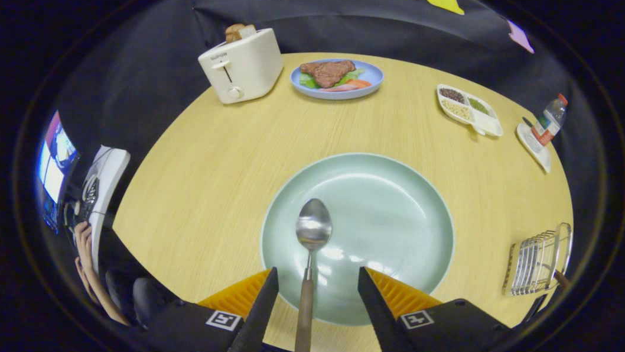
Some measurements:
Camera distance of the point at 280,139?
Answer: 29.6 centimetres
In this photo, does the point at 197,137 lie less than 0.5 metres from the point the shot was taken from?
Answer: yep
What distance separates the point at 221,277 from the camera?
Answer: 18.3 centimetres
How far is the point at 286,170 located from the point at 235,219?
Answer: 10.2 centimetres
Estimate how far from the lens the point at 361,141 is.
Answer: 27.7 centimetres
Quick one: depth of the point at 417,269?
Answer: 15.5 centimetres
